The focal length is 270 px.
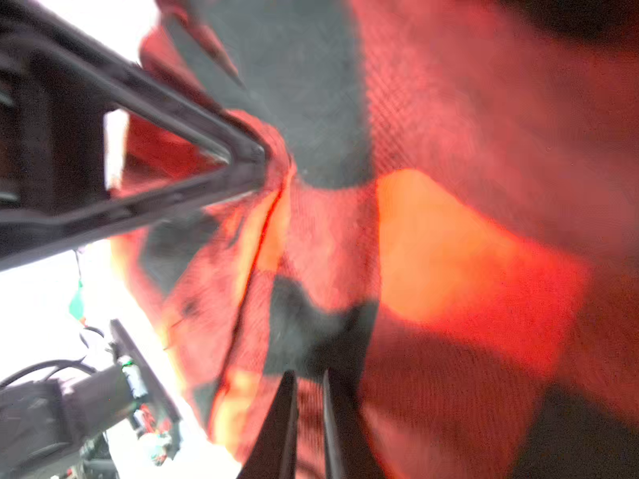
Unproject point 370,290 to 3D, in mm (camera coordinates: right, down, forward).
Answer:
(15, 14, 82)

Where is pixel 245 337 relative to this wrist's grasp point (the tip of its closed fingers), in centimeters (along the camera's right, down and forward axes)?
(-2.5, -1.3, 0.9)

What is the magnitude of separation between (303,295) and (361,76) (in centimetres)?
6.3

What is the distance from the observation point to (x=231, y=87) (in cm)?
7.9

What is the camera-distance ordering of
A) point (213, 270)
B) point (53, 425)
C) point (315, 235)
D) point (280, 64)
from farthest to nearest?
1. point (53, 425)
2. point (213, 270)
3. point (315, 235)
4. point (280, 64)

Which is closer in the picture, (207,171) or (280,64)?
(280,64)

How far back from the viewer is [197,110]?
7.5 cm

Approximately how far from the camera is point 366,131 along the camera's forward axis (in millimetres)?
64

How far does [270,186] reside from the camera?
3.63 inches

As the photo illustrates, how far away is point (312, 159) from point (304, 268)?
0.033m

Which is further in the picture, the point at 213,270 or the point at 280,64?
the point at 213,270

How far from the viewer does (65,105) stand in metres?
0.066

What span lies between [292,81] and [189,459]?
36.0cm

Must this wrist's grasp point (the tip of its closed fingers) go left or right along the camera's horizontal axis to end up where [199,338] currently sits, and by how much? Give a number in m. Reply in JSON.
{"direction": "left", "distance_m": 0.047}

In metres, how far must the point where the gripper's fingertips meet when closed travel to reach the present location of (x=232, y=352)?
0.034

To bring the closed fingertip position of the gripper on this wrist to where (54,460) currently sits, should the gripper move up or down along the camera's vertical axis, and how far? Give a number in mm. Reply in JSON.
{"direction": "down", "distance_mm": 147}

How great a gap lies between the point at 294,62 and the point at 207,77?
0.036 metres

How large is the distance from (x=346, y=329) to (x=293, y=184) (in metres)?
0.047

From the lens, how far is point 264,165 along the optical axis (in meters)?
0.090

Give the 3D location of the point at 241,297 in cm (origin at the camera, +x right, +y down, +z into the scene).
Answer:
(-3.1, 2.1, 10.4)

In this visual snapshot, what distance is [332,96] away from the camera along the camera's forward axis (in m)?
0.065

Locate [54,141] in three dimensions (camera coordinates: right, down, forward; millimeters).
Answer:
(-69, -24, 67)

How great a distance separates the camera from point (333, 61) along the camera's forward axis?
0.190ft

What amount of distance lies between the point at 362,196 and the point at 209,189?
49 mm

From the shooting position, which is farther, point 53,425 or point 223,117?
point 53,425

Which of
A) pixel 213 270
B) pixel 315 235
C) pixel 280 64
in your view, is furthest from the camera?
pixel 213 270

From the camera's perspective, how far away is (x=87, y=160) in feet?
0.241
